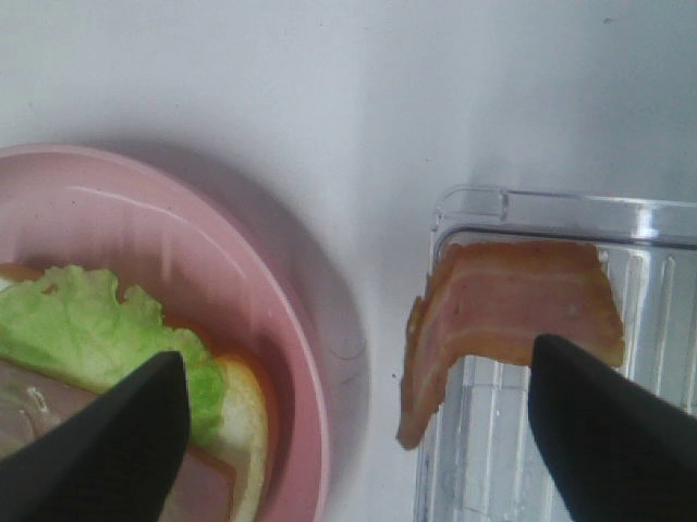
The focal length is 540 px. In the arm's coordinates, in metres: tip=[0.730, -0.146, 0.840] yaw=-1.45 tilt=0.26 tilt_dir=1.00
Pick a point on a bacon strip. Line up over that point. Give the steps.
Bacon strip: at (494, 294)
Where the gripper would land: (392, 271)
Offset right in the image ~ 0.039 m
Offset up in the image ~ -0.003 m
Image right, in the arm's axes = (cos(yaw), sin(yaw)) = (cos(-1.45), sin(-1.45)) = (0.121, -0.993)
Image up, in the arm's axes = (-sin(yaw), cos(yaw)) = (0.993, 0.121)
Move = offset right * image right + offset up * image up = 0.039 * (0.121, -0.993) + (-0.003) * (0.993, 0.121) = (0.002, -0.039) m
Target = tip + move = (0.730, -0.146) + (0.002, -0.039) = (0.732, -0.185) m
Distance to move = sqrt(0.002**2 + (-0.039)**2) = 0.039 m
Lined up before the move (within 0.02 m)? 0.039 >= 0.02, so no
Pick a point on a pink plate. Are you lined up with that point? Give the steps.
Pink plate: at (88, 207)
Where the gripper would land: (392, 271)
Offset right in the image ~ -0.124 m
Offset up in the image ~ 0.022 m
Image right, in the arm's axes = (cos(yaw), sin(yaw)) = (cos(-1.45), sin(-1.45)) = (0.121, -0.993)
Image up, in the arm's axes = (-sin(yaw), cos(yaw)) = (0.993, 0.121)
Move = offset right * image right + offset up * image up = -0.124 * (0.121, -0.993) + 0.022 * (0.993, 0.121) = (0.007, 0.126) m
Target = tip + move = (0.730, -0.146) + (0.007, 0.126) = (0.737, -0.020) m
Distance to move = sqrt(0.007**2 + 0.126**2) = 0.126 m
Lined up (within 0.02 m)? 0.126 >= 0.02, so no
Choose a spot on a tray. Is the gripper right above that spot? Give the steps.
Tray: at (482, 472)
Where the gripper would land: (392, 271)
Offset right in the image ~ 0.039 m
Offset up in the image ~ -0.077 m
Image right, in the arm's axes = (cos(yaw), sin(yaw)) = (cos(-1.45), sin(-1.45)) = (0.121, -0.993)
Image up, in the arm's axes = (-sin(yaw), cos(yaw)) = (0.993, 0.121)
Move = offset right * image right + offset up * image up = 0.039 * (0.121, -0.993) + (-0.077) * (0.993, 0.121) = (-0.072, -0.048) m
Target = tip + move = (0.730, -0.146) + (-0.072, -0.048) = (0.658, -0.194) m
Distance to move = sqrt((-0.072)**2 + (-0.048)**2) = 0.087 m
Lined up (within 0.02 m)? 0.087 >= 0.02, so no
